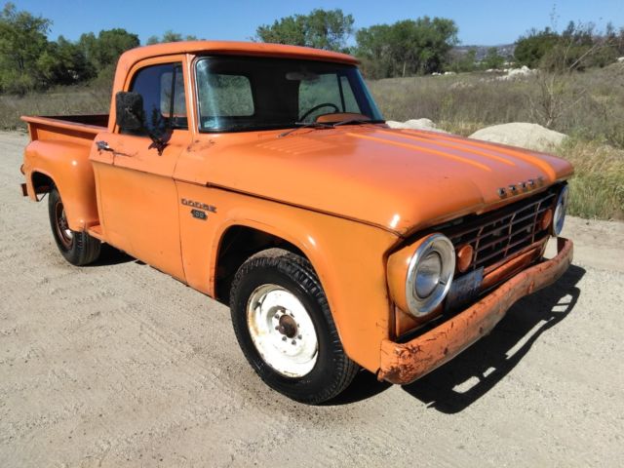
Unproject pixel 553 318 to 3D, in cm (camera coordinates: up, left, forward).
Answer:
(-62, -178, 361)

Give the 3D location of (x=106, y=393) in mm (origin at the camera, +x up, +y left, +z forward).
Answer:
(-929, 1196, 2857)

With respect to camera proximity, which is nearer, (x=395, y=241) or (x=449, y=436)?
(x=395, y=241)

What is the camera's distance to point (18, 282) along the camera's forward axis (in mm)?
4449

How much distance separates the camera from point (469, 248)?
93.4 inches

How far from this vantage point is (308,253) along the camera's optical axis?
2.32m

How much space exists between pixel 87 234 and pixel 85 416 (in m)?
2.30

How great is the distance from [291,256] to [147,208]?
54.3 inches

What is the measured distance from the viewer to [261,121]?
10.6ft

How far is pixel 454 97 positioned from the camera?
1512 centimetres

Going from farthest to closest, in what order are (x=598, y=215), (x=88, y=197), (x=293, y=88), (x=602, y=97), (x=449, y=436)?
(x=602, y=97) > (x=598, y=215) > (x=88, y=197) > (x=293, y=88) > (x=449, y=436)

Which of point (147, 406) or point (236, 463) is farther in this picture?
point (147, 406)

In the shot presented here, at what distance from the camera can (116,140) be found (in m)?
3.68

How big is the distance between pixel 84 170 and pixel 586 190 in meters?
5.67

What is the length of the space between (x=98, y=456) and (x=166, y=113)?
84.8 inches

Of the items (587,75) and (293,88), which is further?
(587,75)

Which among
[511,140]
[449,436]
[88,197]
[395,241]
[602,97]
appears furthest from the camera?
[602,97]

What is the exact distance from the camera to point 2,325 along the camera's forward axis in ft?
12.1

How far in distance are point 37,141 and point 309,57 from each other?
9.85ft

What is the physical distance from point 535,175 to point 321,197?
1323 millimetres

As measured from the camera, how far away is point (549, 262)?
9.73ft

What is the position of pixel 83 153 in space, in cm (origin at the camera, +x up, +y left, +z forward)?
(70, 198, 424)

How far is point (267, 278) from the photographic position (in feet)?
8.64
